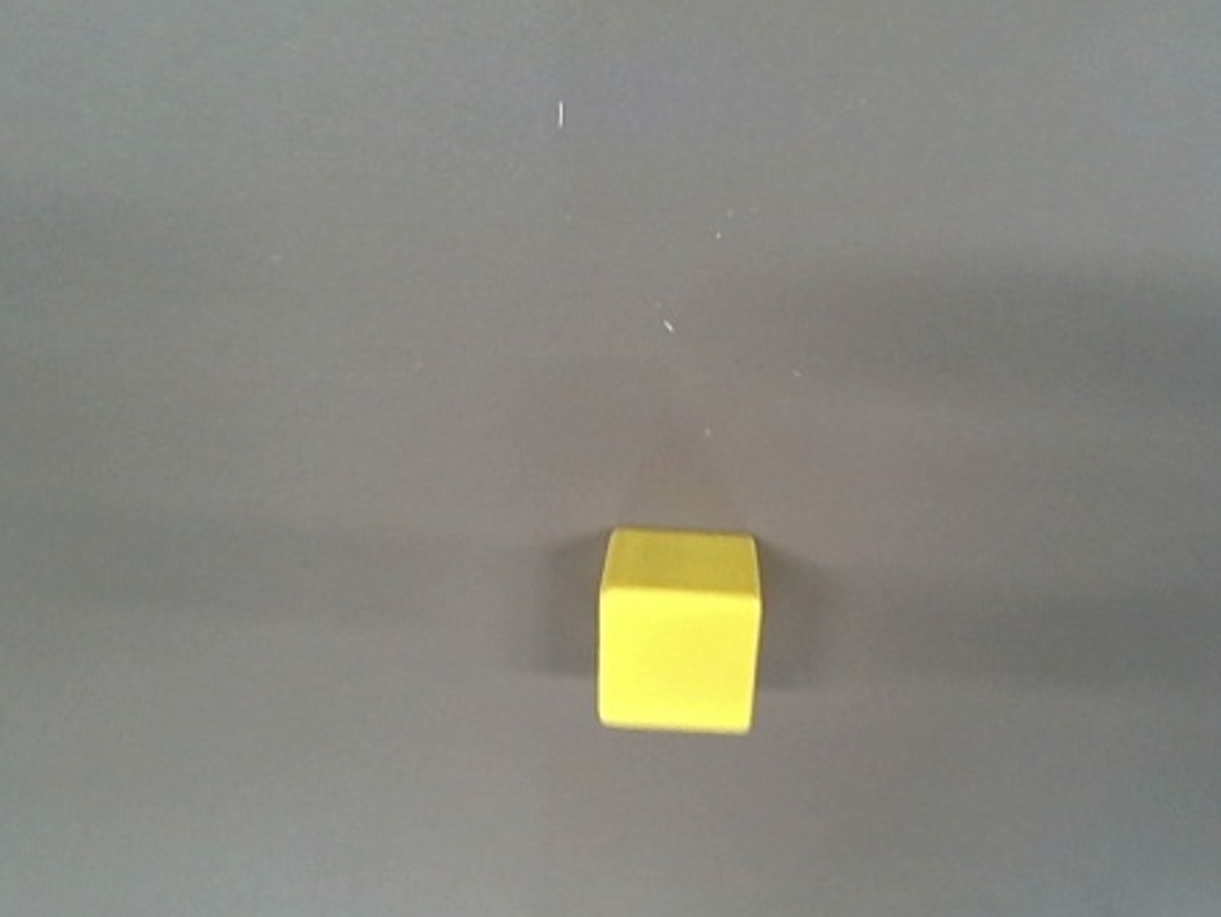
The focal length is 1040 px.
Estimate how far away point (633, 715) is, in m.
0.327
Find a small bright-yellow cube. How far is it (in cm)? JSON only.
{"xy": [675, 633], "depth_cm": 31.2}
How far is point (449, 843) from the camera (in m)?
0.421
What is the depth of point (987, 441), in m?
0.333
